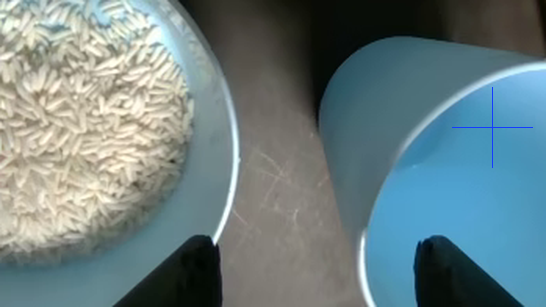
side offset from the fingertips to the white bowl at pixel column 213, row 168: Left 2.9 cm
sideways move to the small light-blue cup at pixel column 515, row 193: Right 6.4 cm
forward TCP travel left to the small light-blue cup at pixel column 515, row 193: 5.8 cm
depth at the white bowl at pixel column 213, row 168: 14.7 cm
